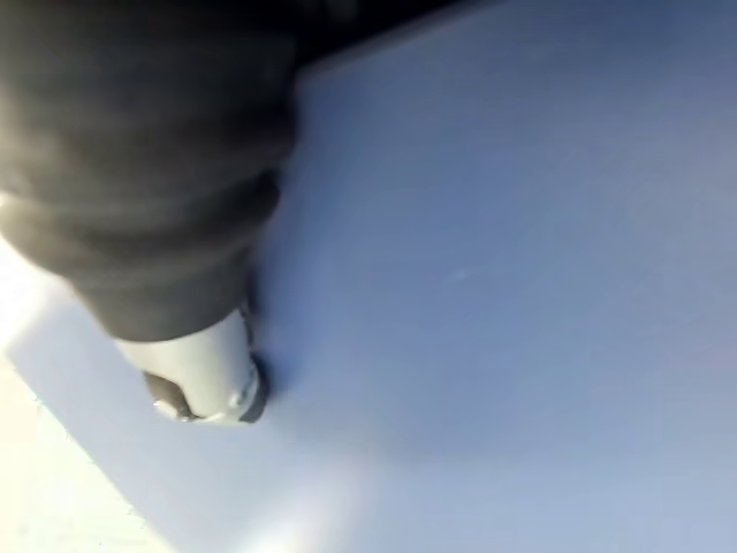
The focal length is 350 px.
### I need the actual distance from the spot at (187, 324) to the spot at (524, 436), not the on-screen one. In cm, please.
about 7.1cm

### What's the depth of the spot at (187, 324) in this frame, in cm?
about 6.9cm

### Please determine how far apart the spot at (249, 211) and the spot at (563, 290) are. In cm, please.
about 5.6cm

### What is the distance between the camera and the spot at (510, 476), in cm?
about 7.0cm

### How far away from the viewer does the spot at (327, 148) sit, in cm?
about 6.2cm

